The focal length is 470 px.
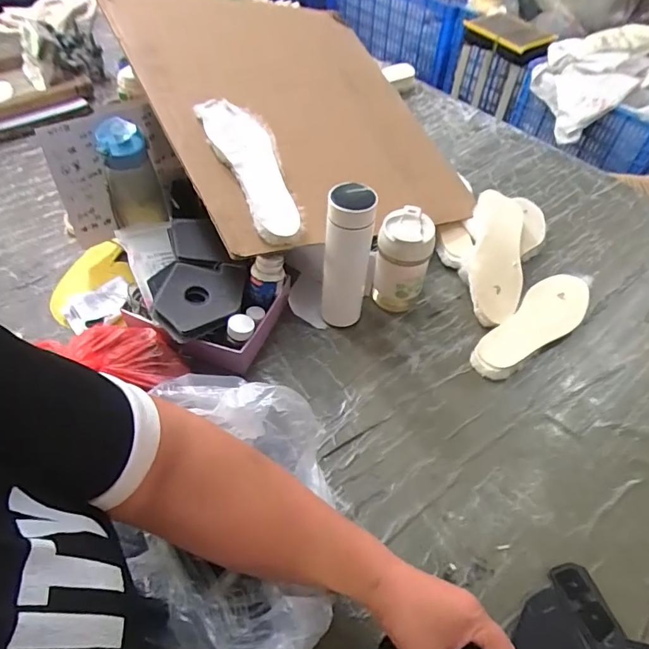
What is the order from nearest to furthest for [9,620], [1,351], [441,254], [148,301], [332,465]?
1. [9,620]
2. [1,351]
3. [332,465]
4. [148,301]
5. [441,254]

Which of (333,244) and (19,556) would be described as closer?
(19,556)

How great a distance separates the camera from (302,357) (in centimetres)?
70.7

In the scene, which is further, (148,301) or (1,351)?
(148,301)

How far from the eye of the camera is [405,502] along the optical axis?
57.9 cm

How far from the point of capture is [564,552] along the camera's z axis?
54.7 cm

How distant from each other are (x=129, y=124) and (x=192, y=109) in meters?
0.088

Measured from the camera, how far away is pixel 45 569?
23.4 centimetres

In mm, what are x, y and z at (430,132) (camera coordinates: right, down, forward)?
(247, -450, 1100)

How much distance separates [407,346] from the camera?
0.739 m

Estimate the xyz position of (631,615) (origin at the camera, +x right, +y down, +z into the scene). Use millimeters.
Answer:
(331, 314, 507)

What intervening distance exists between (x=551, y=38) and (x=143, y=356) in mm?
2119

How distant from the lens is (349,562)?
37.6 centimetres

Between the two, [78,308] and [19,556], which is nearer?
[19,556]

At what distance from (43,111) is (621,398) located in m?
1.228

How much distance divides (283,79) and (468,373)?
675 millimetres

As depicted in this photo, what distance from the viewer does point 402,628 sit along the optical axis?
1.211 feet

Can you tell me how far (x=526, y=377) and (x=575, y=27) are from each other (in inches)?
74.69

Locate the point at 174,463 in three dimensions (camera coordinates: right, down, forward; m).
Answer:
(-0.113, 0.104, 0.352)

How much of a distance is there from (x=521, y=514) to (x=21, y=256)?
868mm

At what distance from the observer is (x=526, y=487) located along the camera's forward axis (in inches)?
23.48

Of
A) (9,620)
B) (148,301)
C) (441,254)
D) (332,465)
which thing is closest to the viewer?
(9,620)

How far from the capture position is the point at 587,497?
58.6 centimetres
